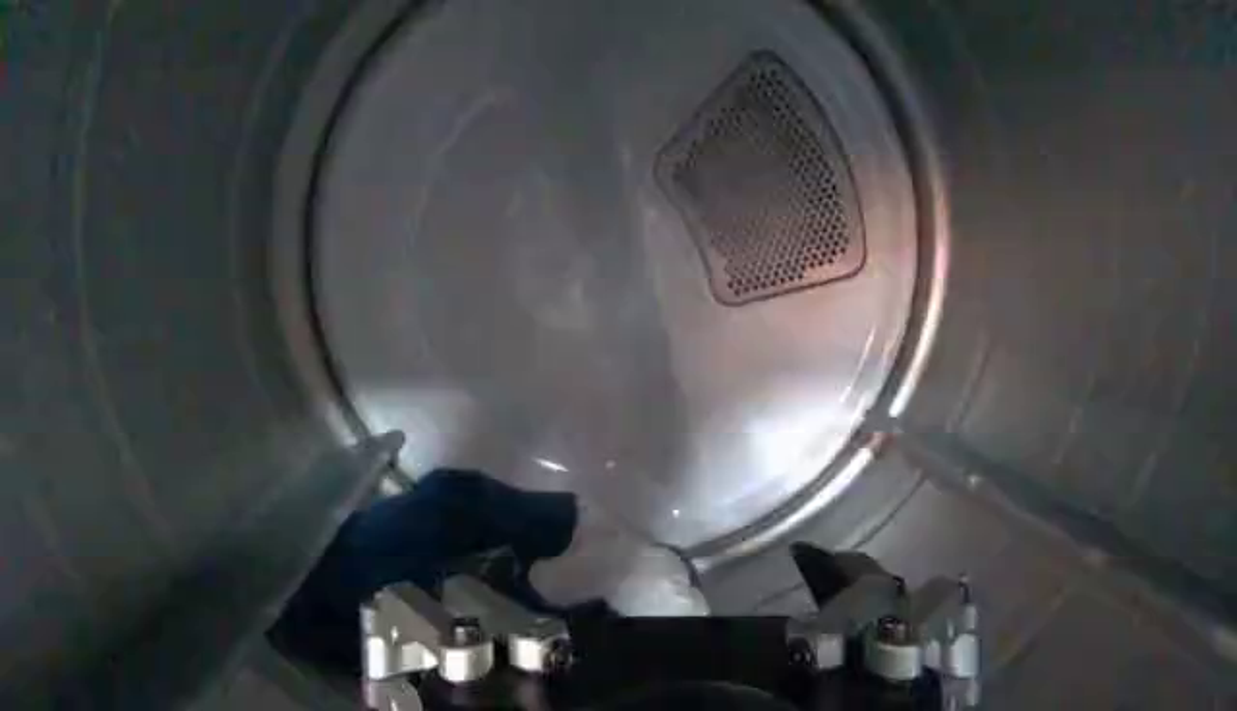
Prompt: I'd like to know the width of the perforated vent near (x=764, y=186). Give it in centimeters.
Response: 1.3 centimeters

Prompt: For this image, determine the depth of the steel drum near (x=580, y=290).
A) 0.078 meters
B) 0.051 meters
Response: B)

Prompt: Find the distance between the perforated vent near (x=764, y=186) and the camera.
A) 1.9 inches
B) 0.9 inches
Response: A)

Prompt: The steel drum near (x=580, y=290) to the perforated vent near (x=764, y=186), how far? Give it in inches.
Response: 0.6 inches

